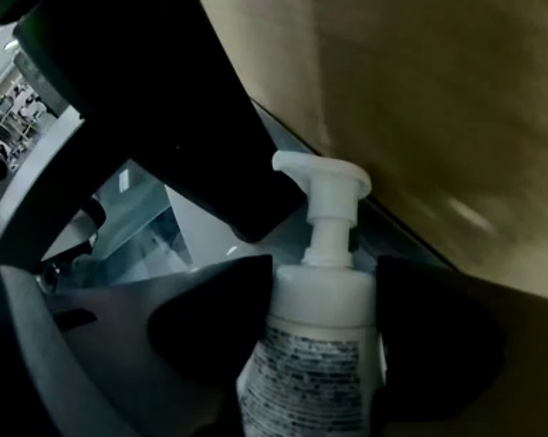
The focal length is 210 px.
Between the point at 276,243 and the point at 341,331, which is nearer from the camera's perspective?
the point at 341,331

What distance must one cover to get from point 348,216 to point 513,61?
74mm

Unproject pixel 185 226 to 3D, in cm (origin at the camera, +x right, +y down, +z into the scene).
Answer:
(-7.2, 0.8, 17.9)

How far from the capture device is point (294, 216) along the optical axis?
0.148m

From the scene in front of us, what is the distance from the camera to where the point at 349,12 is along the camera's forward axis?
4.0cm

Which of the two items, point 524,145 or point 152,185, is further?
point 152,185

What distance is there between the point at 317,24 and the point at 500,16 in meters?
0.061

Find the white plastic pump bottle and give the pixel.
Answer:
[310,368]

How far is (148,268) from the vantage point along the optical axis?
14.57 inches

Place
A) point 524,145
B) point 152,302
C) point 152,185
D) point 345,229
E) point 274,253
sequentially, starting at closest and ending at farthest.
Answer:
point 524,145 → point 152,302 → point 345,229 → point 274,253 → point 152,185

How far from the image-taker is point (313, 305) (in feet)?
0.281

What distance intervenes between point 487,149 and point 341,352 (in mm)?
88

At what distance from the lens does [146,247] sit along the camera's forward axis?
385mm

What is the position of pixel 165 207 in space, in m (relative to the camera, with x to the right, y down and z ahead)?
(-0.192, -0.012, 0.383)

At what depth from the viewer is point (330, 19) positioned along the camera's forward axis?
0.159 feet

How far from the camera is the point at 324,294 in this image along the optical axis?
0.084 m

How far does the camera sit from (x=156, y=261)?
366mm

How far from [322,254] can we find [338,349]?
3.9 centimetres
